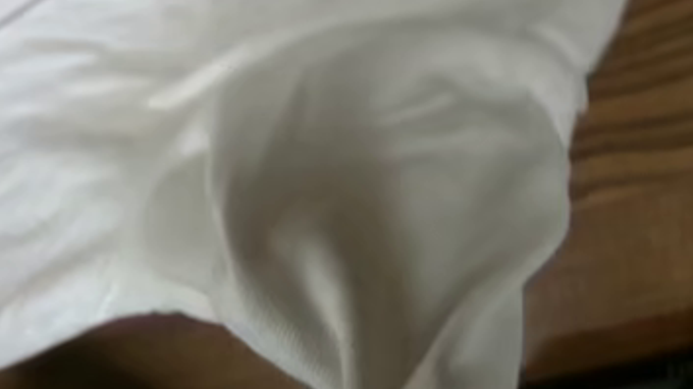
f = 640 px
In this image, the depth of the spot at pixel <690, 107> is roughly 26 centimetres.
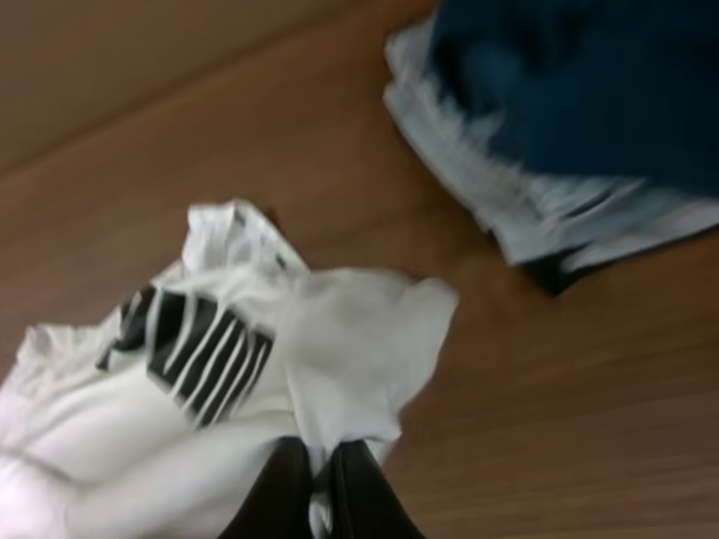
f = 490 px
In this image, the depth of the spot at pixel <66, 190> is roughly 52 centimetres.
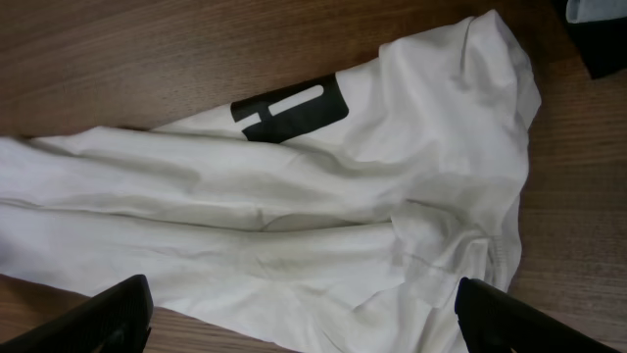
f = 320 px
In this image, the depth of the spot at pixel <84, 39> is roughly 28 centimetres.
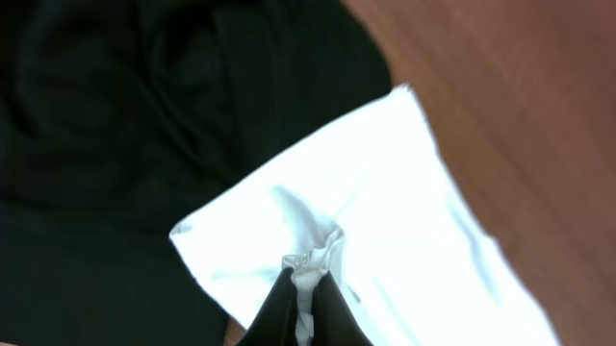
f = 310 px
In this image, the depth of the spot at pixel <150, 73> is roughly 16 centimetres.
